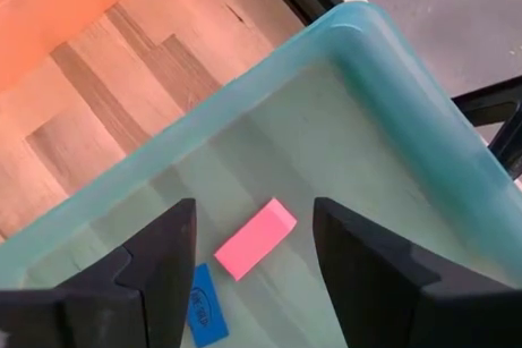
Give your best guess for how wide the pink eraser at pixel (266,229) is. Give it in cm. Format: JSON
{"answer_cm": 2.2}
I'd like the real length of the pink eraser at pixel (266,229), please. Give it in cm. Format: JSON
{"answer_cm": 5.1}
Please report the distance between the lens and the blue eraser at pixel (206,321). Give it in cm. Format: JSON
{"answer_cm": 20.9}
